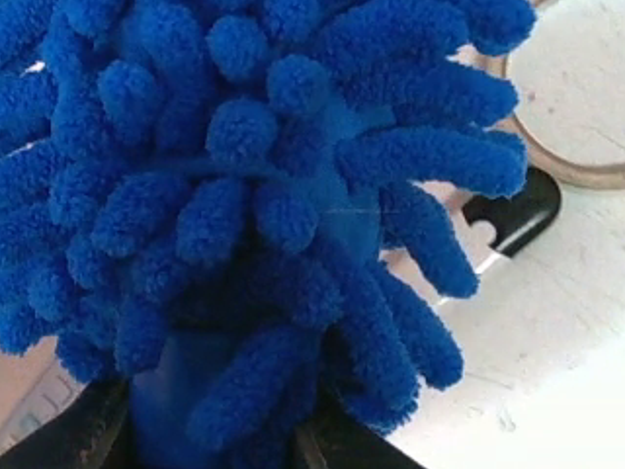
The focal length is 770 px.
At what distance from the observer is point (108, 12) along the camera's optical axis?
0.334ft

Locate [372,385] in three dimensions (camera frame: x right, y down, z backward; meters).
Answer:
(0.008, 0.022, -0.111)

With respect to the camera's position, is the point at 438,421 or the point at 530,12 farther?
the point at 438,421

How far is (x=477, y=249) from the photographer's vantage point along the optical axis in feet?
0.972

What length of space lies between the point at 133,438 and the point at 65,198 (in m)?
0.036

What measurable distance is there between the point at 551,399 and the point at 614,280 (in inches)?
1.98

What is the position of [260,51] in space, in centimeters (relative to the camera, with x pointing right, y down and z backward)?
(-0.7, -2.4, -10.1)

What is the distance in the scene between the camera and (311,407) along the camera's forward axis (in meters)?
0.110

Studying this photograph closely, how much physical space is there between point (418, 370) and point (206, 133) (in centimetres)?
5.2

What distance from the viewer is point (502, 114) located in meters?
0.114

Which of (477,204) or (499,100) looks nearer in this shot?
(499,100)

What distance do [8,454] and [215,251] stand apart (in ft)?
0.118

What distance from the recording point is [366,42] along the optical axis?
105 mm

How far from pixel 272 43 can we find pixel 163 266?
3.3 centimetres

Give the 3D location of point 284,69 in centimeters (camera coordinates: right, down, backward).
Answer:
(-0.4, -2.1, -10.0)

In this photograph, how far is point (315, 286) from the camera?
0.103 meters

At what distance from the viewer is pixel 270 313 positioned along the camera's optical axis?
0.107 m

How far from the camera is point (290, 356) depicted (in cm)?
10.6

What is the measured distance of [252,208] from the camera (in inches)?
4.03

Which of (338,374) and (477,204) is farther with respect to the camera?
(477,204)
